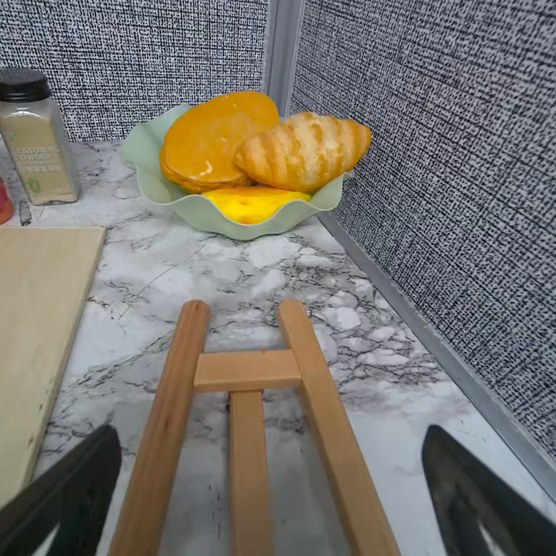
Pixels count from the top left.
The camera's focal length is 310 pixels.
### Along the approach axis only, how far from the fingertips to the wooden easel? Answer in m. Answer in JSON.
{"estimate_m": 0.081}

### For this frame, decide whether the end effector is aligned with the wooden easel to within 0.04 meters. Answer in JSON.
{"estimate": false}

